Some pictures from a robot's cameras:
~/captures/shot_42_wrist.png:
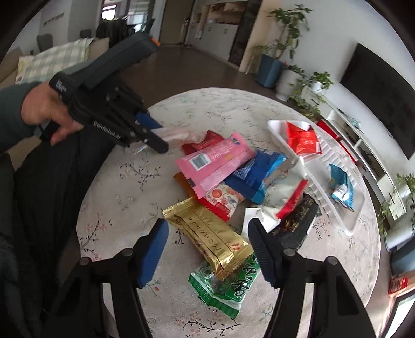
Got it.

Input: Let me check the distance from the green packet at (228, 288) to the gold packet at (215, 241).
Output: 4.7 centimeters
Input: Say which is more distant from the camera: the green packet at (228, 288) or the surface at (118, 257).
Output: The green packet at (228, 288)
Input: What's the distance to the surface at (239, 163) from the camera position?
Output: 19.7 centimeters
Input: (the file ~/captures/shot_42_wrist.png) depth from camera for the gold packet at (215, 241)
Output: 13.4 centimeters
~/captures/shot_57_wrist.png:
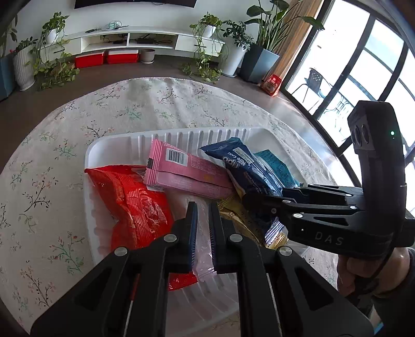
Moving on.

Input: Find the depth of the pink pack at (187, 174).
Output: 15.2 centimeters
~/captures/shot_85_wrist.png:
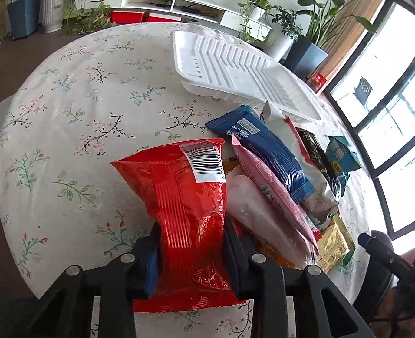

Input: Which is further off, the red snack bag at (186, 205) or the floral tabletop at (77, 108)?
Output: The floral tabletop
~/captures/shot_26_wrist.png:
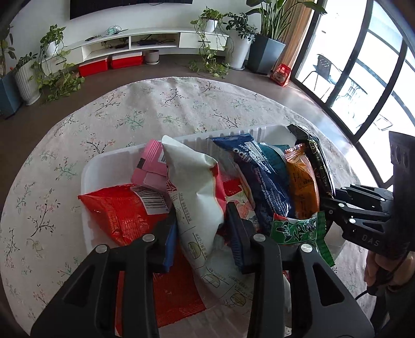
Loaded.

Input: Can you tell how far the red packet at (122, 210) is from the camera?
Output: 10.0 centimeters
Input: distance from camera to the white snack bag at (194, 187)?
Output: 10.3 centimeters
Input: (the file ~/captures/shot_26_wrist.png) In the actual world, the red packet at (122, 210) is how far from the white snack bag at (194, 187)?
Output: 5.5 centimeters
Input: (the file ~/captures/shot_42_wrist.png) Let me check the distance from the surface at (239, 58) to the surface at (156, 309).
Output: 346.9 centimeters
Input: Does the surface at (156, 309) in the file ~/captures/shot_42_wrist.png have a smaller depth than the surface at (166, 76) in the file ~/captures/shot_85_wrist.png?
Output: Yes
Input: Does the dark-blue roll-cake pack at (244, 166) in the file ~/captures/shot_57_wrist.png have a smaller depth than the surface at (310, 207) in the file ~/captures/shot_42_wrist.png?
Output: Yes
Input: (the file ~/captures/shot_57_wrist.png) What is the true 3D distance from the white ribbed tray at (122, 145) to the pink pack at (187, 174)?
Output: 7.9 centimeters
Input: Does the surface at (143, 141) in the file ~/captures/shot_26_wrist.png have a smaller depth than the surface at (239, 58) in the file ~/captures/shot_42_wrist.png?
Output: Yes
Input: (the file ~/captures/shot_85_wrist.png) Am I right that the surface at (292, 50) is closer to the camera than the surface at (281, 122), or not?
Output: No
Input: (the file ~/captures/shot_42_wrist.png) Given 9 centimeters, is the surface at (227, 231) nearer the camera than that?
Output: No
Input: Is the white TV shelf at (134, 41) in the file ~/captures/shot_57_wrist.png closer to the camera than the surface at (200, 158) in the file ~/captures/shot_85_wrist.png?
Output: No
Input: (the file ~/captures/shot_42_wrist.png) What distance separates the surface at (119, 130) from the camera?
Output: 12.9 centimeters
